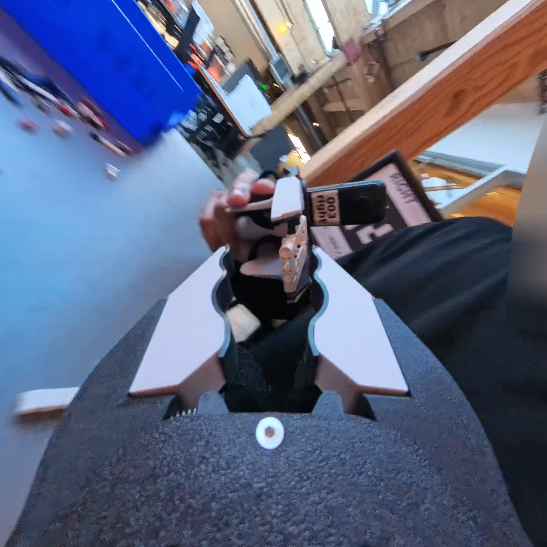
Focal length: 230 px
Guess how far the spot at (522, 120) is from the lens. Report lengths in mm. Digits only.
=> 2207
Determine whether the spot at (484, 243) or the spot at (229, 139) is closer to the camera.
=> spot at (484, 243)
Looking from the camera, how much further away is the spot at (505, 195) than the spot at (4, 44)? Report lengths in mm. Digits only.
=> 2690
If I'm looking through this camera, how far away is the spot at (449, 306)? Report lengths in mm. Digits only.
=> 248
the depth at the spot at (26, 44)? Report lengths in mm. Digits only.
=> 256
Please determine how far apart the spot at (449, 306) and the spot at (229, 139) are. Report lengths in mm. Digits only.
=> 3408
